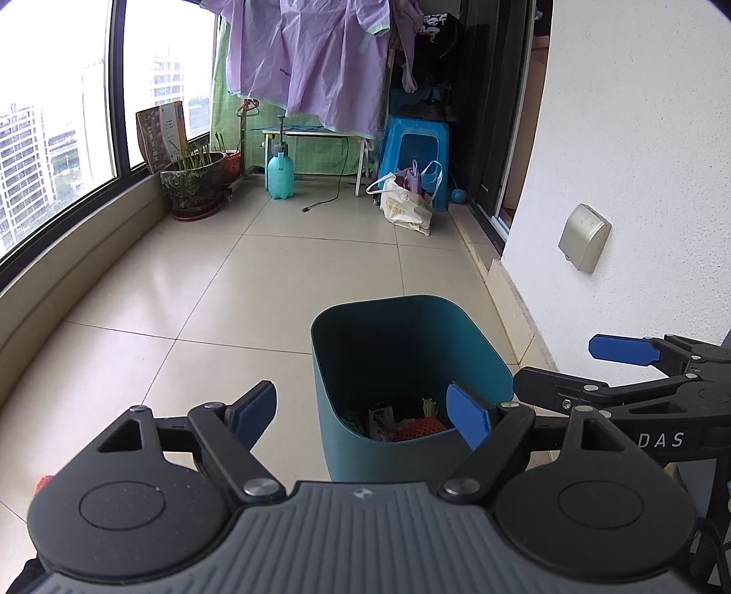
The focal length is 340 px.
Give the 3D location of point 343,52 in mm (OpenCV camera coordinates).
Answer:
(-82, -971, 1069)

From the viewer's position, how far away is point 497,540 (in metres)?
0.044

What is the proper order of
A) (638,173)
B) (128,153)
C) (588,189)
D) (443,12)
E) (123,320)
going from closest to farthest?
(638,173), (588,189), (123,320), (128,153), (443,12)

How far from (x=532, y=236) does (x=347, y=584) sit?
0.872m

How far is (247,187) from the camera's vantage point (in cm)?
161.0

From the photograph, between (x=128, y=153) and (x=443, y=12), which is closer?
(x=128, y=153)

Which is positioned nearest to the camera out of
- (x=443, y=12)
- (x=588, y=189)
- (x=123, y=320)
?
(x=588, y=189)

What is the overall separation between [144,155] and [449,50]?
1.467m

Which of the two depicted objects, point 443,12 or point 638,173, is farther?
point 443,12

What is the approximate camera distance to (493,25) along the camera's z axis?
98.1 cm

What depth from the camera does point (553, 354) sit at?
645mm

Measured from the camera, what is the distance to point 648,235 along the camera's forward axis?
1.243ft

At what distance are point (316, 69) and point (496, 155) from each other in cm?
80.4

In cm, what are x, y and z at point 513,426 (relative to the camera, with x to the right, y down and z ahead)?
(4.0, 3.4, 8.3)

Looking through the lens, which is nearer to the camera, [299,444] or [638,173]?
[638,173]

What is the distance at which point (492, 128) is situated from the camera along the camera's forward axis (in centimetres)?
122.1

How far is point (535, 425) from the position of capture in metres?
0.088

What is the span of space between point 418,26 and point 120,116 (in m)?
1.275

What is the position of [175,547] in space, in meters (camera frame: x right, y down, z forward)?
(-0.031, 0.039, 0.039)

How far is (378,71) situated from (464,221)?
0.712 meters

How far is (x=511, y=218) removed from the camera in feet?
4.366

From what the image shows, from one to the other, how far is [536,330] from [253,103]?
1489mm

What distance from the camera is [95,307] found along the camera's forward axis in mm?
802
